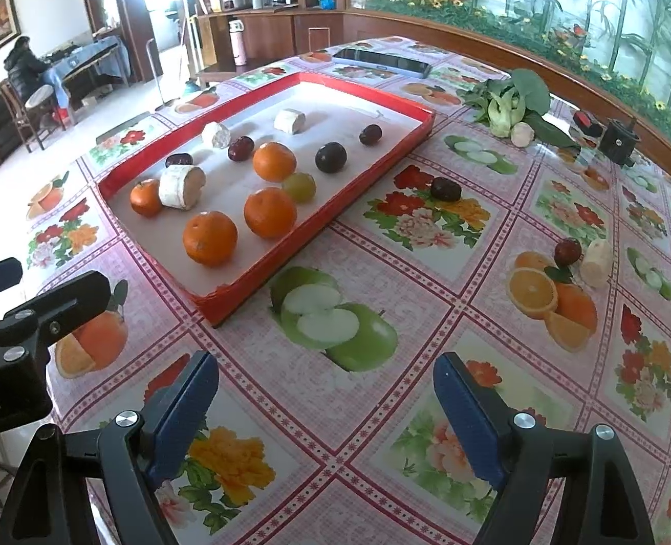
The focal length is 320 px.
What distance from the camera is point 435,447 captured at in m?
0.140

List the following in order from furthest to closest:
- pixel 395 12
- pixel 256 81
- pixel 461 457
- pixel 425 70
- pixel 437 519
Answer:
pixel 395 12 → pixel 425 70 → pixel 256 81 → pixel 461 457 → pixel 437 519

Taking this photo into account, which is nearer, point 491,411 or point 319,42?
point 491,411

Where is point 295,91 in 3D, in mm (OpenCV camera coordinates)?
(-51, -238, 364)

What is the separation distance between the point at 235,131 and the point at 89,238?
0.621 feet

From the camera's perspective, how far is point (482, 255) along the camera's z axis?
0.703 feet

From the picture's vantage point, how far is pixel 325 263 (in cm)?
20.9

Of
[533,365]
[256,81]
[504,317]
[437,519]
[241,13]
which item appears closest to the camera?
[437,519]

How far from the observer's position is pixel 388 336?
17.9cm

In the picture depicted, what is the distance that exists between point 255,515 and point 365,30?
5.182ft

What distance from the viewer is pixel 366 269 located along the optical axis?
207 millimetres

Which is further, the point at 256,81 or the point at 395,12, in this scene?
the point at 395,12

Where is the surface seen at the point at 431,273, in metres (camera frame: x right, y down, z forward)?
(0.065, 0.000, 0.205)

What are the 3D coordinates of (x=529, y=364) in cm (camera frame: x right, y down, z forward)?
(12.3, 5.8, 16.6)

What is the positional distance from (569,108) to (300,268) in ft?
1.986

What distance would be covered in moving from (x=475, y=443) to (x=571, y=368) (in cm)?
15.0

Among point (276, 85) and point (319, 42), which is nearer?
point (276, 85)

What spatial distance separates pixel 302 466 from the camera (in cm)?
13.4

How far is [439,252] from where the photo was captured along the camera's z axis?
0.215 m

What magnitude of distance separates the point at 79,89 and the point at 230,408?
13.883 feet

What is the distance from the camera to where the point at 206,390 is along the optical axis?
0.311 ft

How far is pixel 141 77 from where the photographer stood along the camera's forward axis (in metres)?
2.545

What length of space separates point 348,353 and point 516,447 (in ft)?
0.390
